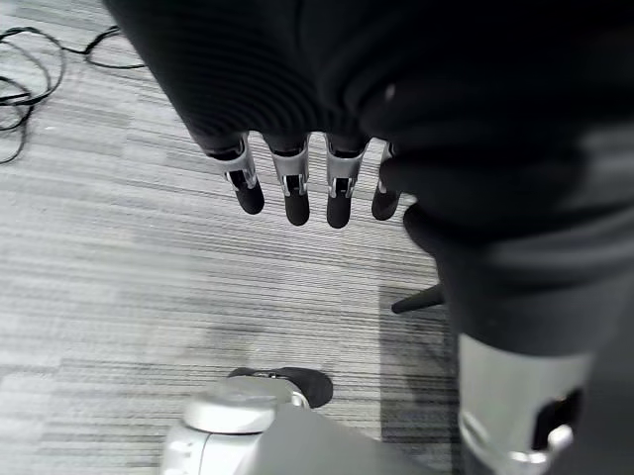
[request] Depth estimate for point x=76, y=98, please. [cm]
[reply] ~58.2 cm.
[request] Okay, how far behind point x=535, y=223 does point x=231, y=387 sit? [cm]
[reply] ~19.9 cm.
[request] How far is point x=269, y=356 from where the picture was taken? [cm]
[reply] ~55.8 cm.
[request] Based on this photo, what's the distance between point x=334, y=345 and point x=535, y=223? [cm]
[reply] ~56.6 cm.
